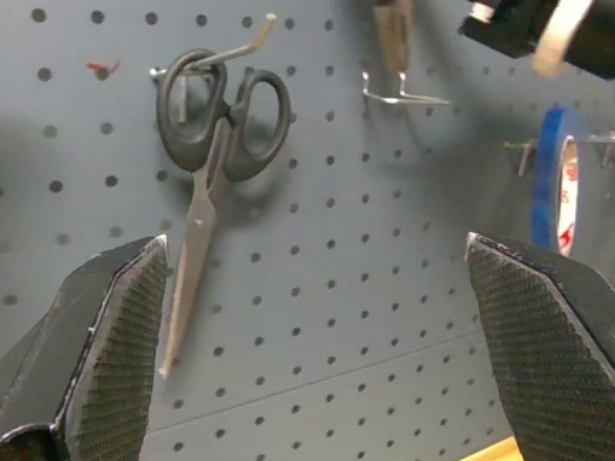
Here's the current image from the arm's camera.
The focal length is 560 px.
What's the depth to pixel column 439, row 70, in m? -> Roughly 0.352 metres from the viewpoint.
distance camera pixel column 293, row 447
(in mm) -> Roughly 369 millimetres.
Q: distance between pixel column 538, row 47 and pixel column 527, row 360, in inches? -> 7.8 inches or so.
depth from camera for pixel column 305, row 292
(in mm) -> 342 millimetres or so.
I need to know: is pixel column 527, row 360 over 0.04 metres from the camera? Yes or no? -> yes
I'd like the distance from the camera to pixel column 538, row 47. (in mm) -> Depth: 246 millimetres.
